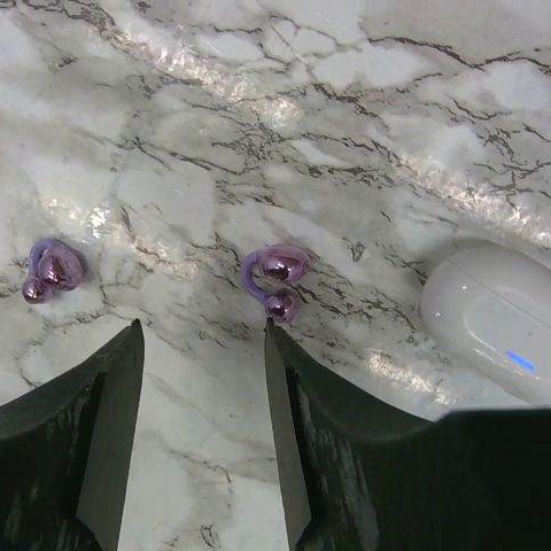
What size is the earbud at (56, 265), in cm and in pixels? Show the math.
Physical size: about 2.7 cm
Opposite edges: (49, 300), (61, 241)
Size in the image = sqrt((61 - 49)^2 + (300 - 241)^2) = 60 px
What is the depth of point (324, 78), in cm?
15.5
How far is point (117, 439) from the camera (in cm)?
11.2
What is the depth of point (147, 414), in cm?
20.4
